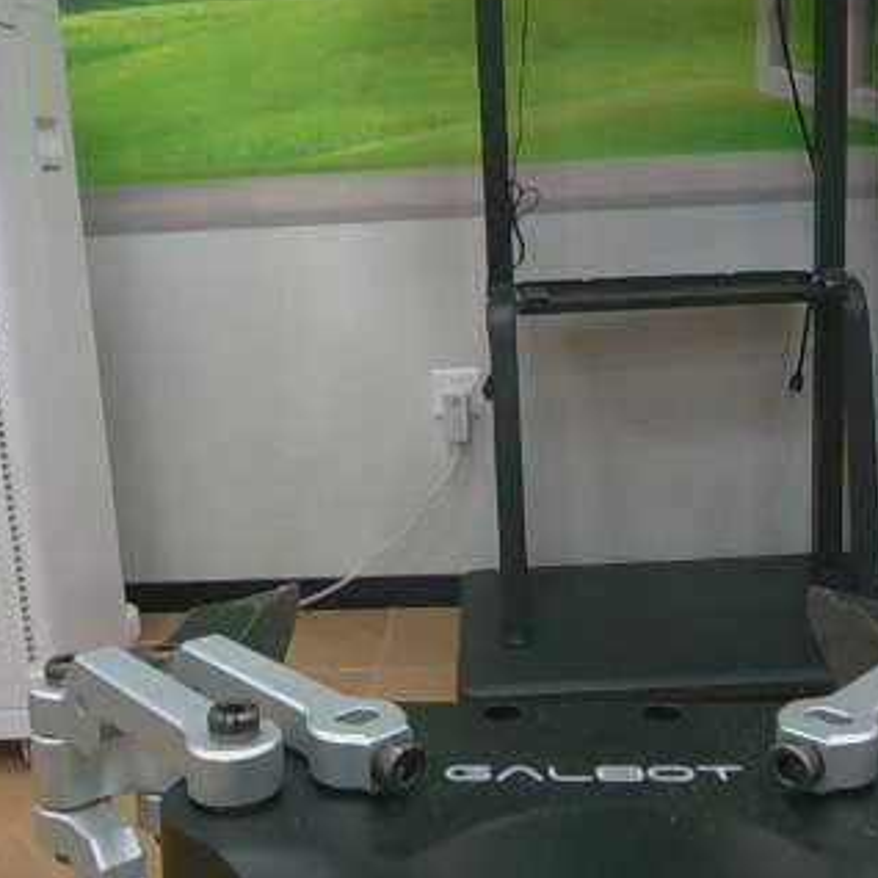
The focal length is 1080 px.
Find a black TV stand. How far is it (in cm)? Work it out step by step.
Position in the image: (666, 628)
Edges: (486, 298), (865, 304)
Size in pixels = √((865 - 486)² + (304 - 298)²) = 379 px
True size ≈ 55.5 cm
Distance from the camera = focal length × true size / size in pixels = 1080 × 55.5 / 379 = 158.2 cm
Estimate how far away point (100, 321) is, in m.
1.865
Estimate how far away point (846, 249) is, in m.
1.804
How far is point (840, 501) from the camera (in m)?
1.773
